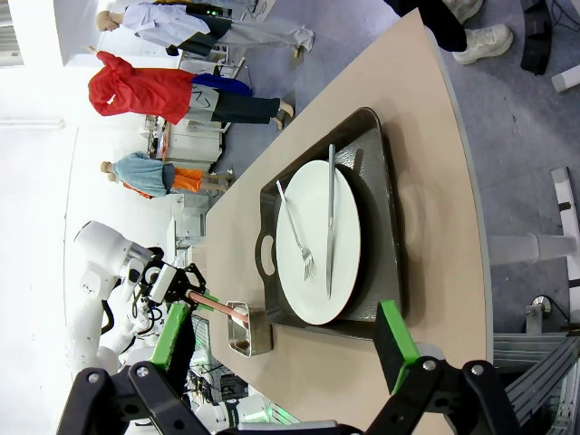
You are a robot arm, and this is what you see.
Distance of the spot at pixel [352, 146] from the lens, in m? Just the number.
0.462
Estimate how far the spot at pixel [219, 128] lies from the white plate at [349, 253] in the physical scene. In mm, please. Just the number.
3848
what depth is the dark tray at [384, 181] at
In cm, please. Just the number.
40.0
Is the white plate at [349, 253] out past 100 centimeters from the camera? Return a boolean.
false
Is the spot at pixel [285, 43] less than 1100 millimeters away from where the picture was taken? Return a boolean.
false
